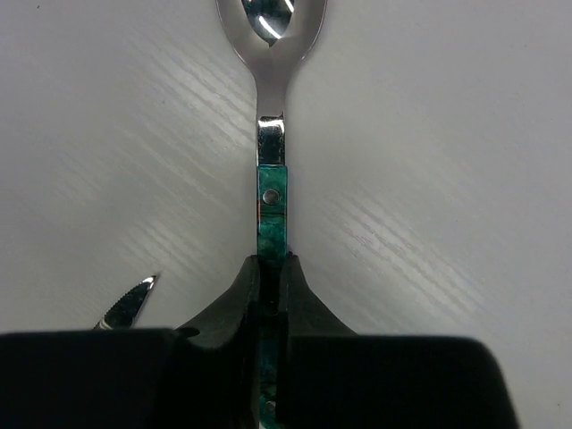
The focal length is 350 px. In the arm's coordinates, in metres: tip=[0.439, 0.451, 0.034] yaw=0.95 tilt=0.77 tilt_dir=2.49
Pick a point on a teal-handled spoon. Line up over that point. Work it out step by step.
Teal-handled spoon: pixel (271, 198)
Where the gripper would land: (275, 262)
Offset right in the picture ≈ -0.001 m
Offset up in the picture ≈ 0.027 m
Picture right, in the arm's axes = (cos(yaw), sin(yaw)) = (cos(0.95), sin(0.95)) = (0.582, 0.813)
Picture up, in the arm's axes = (-sin(yaw), cos(yaw)) = (-0.813, 0.582)
Move = offset right · picture right + offset up · picture up = -0.001 · (0.582, 0.813) + 0.027 · (-0.813, 0.582) = (-0.023, 0.015) m
New position = tip + move = (0.439, 0.451) + (-0.023, 0.015) = (0.416, 0.466) m
Length of the move = √((-0.023)² + 0.015²) = 0.027 m
Lined up before the move (within 0.02 m)? 0.027 ≥ 0.02, so no
